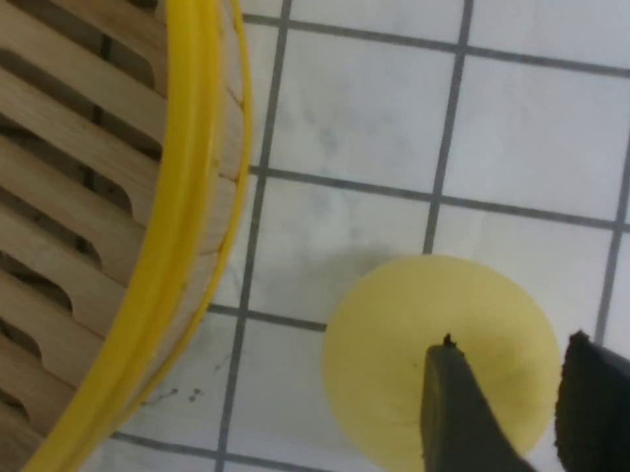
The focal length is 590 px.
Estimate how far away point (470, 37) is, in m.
0.16
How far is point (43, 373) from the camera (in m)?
0.14
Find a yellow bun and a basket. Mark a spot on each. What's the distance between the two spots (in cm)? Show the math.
Yellow bun: pixel (426, 297), depth: about 13.1 cm
Basket: pixel (44, 176), depth: about 14.0 cm
Gap in the image plane: about 9.1 cm
Depth gap = 14.0 - 13.1 = 0.9 cm
Total distance = sqrt(gap in the image plane^2 + depth gap^2) = sqrt(9.1^2 + 0.9^2) = 9.1 cm
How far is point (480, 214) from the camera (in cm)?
16.1
